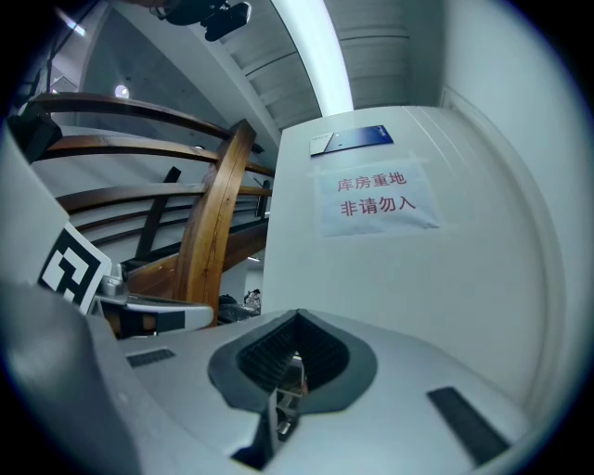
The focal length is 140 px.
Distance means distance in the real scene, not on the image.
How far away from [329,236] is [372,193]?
0.16 metres

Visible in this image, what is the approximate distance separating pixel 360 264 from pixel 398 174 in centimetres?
26.1

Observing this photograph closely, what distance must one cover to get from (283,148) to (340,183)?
312 millimetres

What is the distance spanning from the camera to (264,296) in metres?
0.34

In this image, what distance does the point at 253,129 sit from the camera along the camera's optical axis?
2.725 feet

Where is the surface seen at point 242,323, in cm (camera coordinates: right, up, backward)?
(-3.5, -5.4, -7.8)

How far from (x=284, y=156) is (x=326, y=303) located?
0.51 metres

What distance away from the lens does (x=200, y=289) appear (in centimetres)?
44.8

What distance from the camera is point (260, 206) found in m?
3.28

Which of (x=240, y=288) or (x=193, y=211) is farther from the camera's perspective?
(x=240, y=288)

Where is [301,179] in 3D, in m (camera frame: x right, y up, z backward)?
(0.010, 0.185, -0.417)

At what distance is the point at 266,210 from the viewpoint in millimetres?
3561

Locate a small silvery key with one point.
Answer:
[286,403]

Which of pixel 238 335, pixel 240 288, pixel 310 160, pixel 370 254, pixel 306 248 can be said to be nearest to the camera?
pixel 238 335

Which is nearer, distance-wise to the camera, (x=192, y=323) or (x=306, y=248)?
(x=192, y=323)

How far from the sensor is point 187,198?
1.62m

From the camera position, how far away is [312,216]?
360 mm

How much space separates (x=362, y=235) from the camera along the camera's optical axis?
0.30 metres
